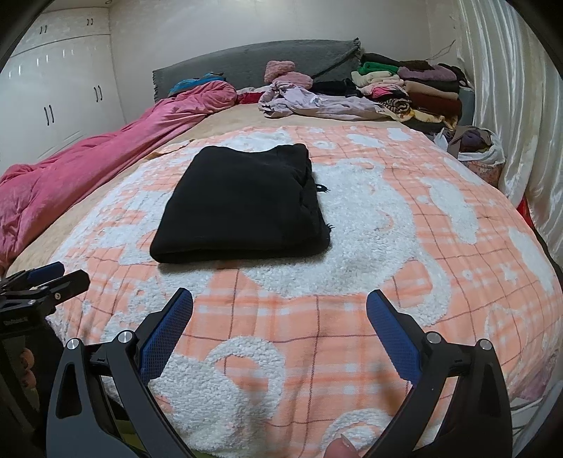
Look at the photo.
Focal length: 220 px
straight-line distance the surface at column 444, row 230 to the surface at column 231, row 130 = 78 cm
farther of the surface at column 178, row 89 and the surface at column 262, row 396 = The surface at column 178, row 89
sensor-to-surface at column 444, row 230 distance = 23 cm
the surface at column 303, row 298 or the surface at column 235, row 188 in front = The surface at column 303, row 298
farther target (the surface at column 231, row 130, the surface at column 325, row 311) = The surface at column 231, row 130
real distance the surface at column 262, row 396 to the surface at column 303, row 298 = 10 cm
